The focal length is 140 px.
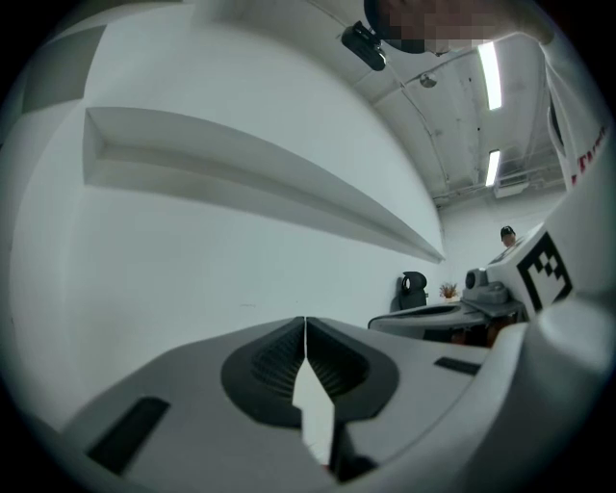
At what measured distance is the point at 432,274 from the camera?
2.08 meters

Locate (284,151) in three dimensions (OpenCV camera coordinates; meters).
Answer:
(-0.068, -0.270, 0.366)

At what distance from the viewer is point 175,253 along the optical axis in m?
0.29

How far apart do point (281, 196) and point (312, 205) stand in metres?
0.14

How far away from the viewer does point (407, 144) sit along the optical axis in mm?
1791

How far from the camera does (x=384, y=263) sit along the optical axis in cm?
90.9

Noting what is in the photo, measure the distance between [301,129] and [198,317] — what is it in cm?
64.7

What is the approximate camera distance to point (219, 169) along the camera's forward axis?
38.6 cm

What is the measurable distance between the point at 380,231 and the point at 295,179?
2.330 feet

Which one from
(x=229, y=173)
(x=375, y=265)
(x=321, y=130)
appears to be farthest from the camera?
(x=375, y=265)

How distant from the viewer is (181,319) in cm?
27.6

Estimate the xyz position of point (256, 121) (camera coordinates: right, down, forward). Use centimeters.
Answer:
(-14.1, -34.1, 31.1)

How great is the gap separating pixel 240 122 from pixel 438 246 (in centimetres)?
322.4

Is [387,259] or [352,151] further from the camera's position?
[387,259]

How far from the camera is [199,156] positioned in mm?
341

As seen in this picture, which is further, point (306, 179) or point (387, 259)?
point (387, 259)

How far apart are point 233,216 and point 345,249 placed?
495 millimetres

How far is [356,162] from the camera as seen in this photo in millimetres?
595

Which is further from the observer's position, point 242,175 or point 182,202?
point 242,175

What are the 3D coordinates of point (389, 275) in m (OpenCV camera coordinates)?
(0.571, 0.207, 0.937)

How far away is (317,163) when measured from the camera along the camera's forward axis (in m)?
0.42

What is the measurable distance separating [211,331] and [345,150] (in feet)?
2.65

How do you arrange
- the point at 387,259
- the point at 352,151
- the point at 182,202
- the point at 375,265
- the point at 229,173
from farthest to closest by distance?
the point at 387,259, the point at 375,265, the point at 352,151, the point at 229,173, the point at 182,202
